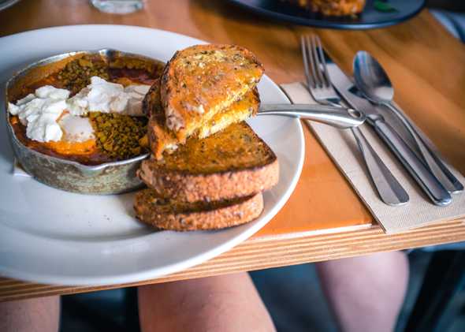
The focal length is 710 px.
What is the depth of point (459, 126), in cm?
68.0
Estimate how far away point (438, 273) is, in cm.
74.7
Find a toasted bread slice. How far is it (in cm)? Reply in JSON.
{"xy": [213, 168], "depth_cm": 53.8}
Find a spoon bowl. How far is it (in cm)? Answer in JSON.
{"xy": [372, 78], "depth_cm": 71.6}
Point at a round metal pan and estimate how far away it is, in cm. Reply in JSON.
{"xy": [66, 167], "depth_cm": 53.2}
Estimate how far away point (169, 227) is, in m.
0.521
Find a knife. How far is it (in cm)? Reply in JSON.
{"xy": [389, 137], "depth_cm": 63.8}
